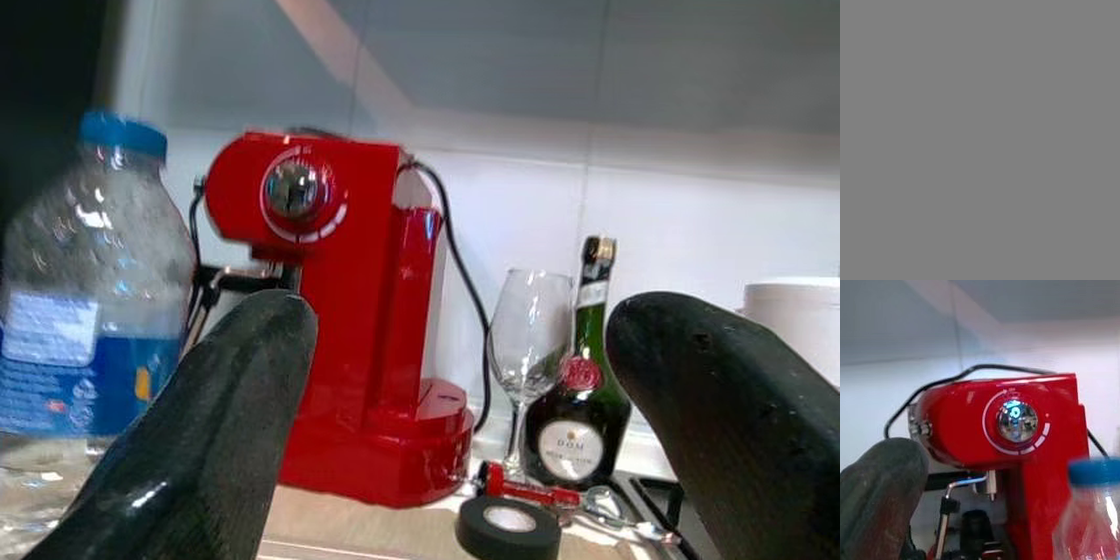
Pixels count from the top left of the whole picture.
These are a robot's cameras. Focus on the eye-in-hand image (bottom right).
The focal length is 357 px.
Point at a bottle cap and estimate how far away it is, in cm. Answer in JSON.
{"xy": [1098, 471], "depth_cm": 17.7}
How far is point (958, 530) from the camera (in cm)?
55.6
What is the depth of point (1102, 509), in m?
0.177
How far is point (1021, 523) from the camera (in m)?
0.460
